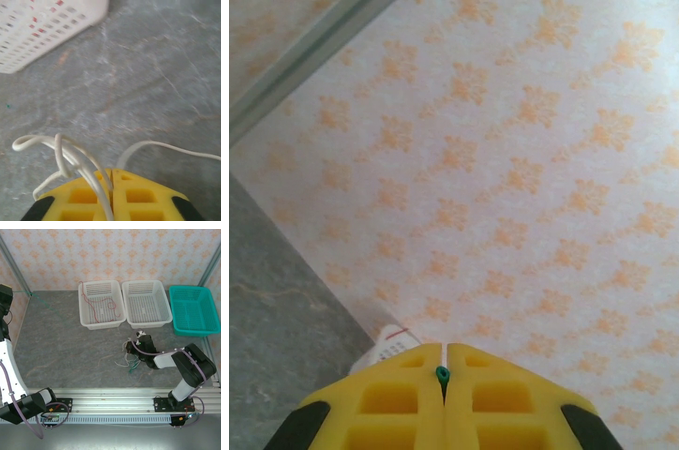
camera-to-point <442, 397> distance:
6.6 centimeters
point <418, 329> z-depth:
67.8 centimeters
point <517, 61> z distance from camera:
45.3 centimeters
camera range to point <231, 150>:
57.8 centimeters
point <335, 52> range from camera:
47.9 centimeters
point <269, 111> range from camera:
53.5 centimeters
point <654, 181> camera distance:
48.8 centimeters
